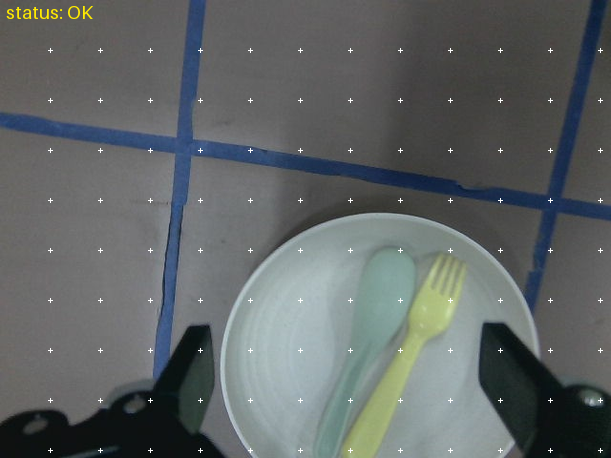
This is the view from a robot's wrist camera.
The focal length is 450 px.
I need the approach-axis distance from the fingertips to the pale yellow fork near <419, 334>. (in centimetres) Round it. 11 centimeters
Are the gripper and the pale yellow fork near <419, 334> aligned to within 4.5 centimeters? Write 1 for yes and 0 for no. 0
